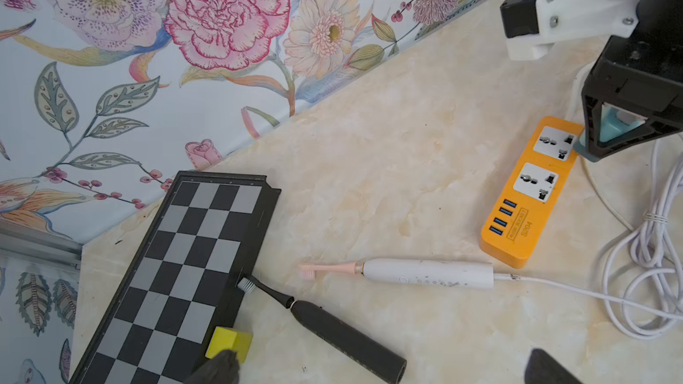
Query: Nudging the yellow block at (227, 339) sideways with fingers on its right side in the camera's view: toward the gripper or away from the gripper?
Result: away from the gripper
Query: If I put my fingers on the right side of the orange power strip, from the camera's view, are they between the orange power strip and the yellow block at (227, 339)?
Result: no
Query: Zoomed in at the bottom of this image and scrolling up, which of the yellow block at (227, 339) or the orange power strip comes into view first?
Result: the yellow block
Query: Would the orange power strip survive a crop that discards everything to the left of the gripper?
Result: yes
